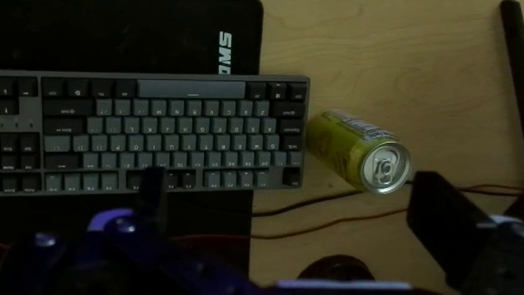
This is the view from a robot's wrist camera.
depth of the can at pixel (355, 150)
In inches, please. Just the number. 17.8
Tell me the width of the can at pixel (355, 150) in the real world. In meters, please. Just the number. 0.064
